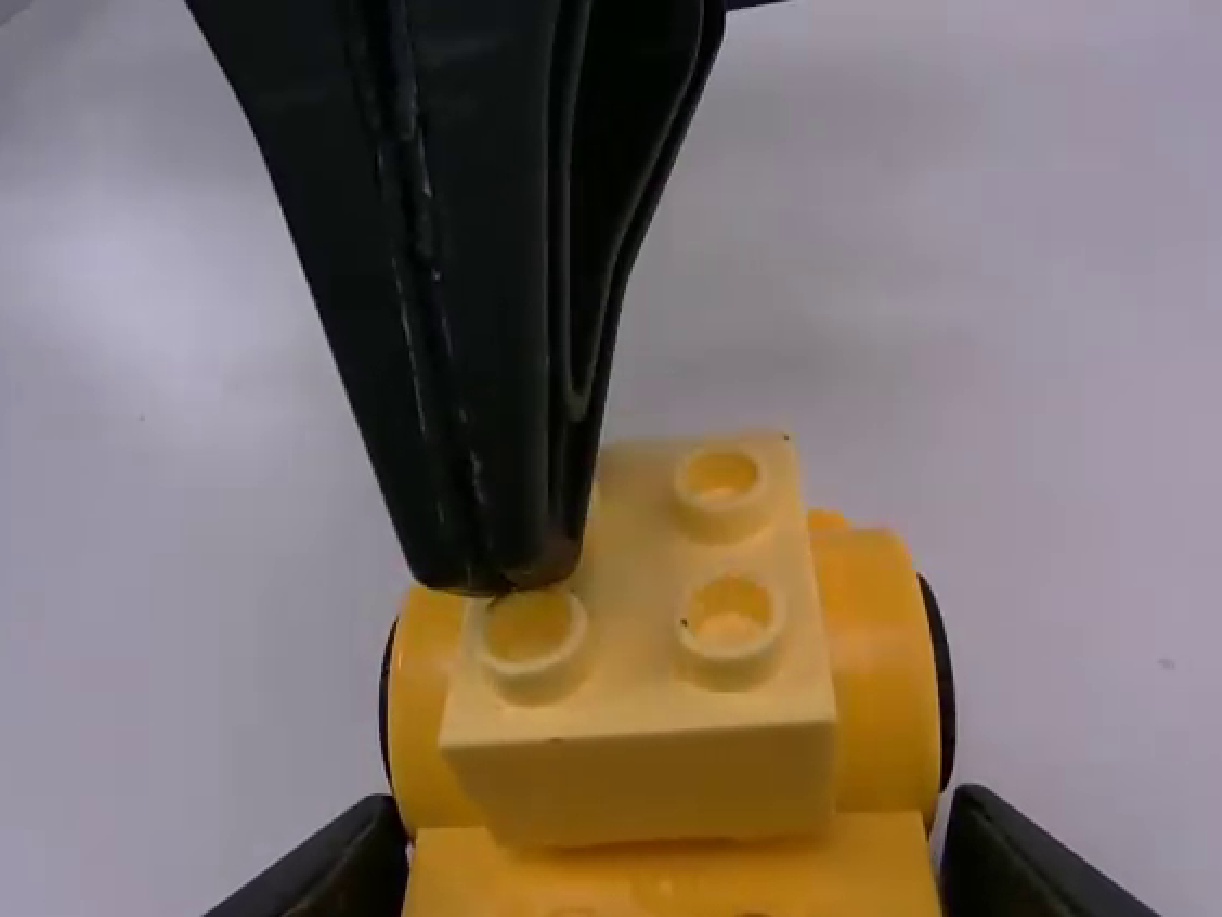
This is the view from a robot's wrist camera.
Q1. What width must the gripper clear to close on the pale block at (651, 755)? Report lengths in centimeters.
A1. Roughly 3.3cm.

